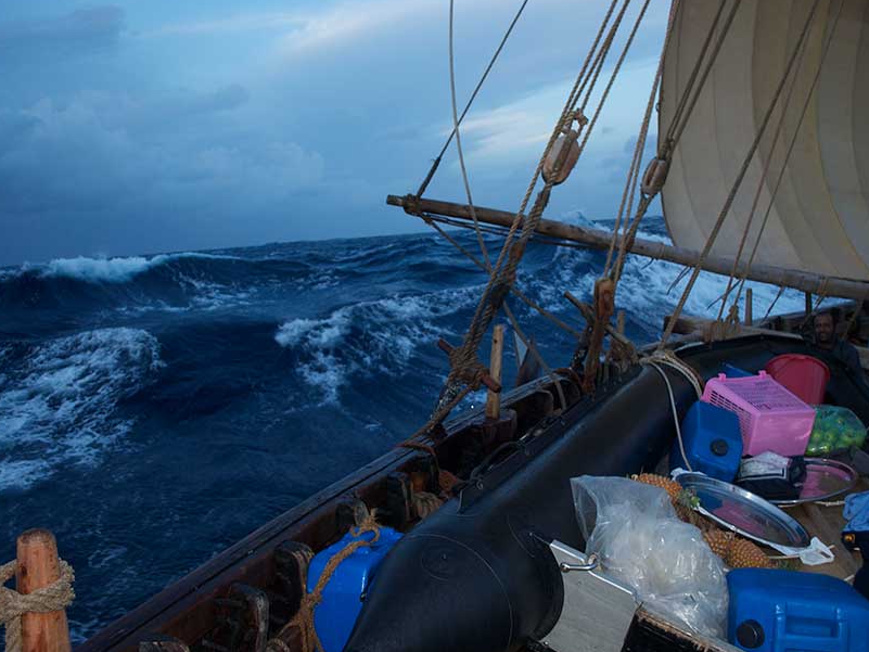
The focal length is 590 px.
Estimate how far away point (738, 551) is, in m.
2.588
